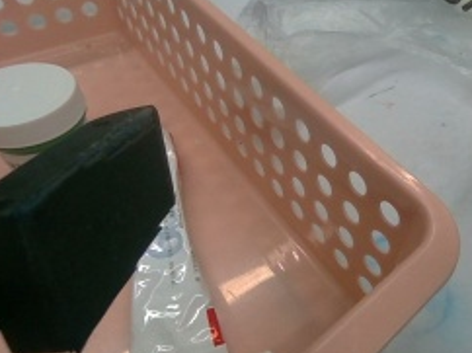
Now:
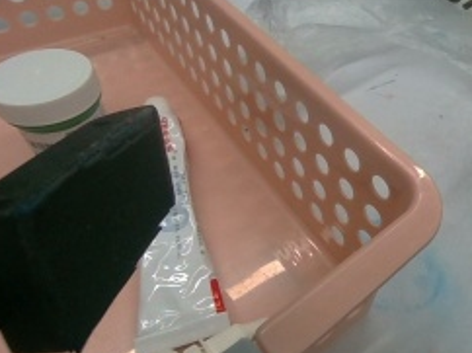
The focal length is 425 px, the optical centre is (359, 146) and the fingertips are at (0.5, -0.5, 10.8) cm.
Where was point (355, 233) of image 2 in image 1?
[361, 258]
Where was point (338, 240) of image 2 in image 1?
[342, 264]
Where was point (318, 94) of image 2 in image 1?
[319, 112]
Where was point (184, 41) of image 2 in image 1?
[174, 51]
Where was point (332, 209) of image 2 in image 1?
[335, 232]
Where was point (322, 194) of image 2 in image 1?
[324, 215]
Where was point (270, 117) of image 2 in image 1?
[267, 134]
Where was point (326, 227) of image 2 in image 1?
[329, 249]
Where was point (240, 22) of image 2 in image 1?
[233, 33]
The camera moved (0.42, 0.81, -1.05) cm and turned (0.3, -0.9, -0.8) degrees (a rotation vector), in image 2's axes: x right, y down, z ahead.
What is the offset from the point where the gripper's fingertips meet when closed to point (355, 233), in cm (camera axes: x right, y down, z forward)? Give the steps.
In image 1: (361, 258)
Lens distortion: small
Without the rotation = (361, 258) rotated by (-0.3, 0.9, 0.8) degrees = (366, 260)
Parallax in y = 260 − 233 = 27 px
Pixels from centre = 260 − 146 = 114 px
Depth = (focal length × move down − pixels from centre × move ahead) ÷ parallax = (425 × 0.81 − 114 × (-1.05)) ÷ 27 = (344.25 − (-119.7)) ÷ 27 = 463.95 ÷ 27 = 17.2 cm
Right of the camera = (x − centre x) × depth ÷ focal length = (355 − 359) × 17.2 ÷ 425 = -0.2 cm
Down from the camera = (y − centre y) × depth ÷ focal length = (233 − 146) × 17.2 ÷ 425 = 3.5 cm
Offset = (right, down, depth) − fingertips = (-0.2, 3.5, 17.2) − (0.5, -0.5, 10.8) = (-0.7, 4.0, 6.4) cm
If I closed now, would that point be between the fingertips? no
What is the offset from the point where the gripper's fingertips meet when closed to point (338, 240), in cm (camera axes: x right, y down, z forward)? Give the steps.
In image 1: (342, 264)
Lens distortion: small
Without the rotation = (342, 264) rotated by (-0.3, 0.9, 0.8) degrees = (347, 266)
Parallax in y = 266 − 240 = 26 px
Pixels from centre = 266 − 146 = 120 px
Depth = (focal length × move down − pixels from centre × move ahead) ÷ parallax = (425 × 0.81 − 120 × (-1.05)) ÷ 26 = (344.25 − (-126)) ÷ 26 = 470.25 ÷ 26 = 18.1 cm
Right of the camera = (x − centre x) × depth ÷ focal length = (338 − 359) × 18.1 ÷ 425 = -0.9 cm
Down from the camera = (y − centre y) × depth ÷ focal length = (240 − 146) × 18.1 ÷ 425 = 4.0 cm
Offset = (right, down, depth) − fingertips = (-0.9, 4.0, 18.1) − (0.5, -0.5, 10.8) = (-1.4, 4.5, 7.3) cm
If I closed now, would that point be between the fingertips? no
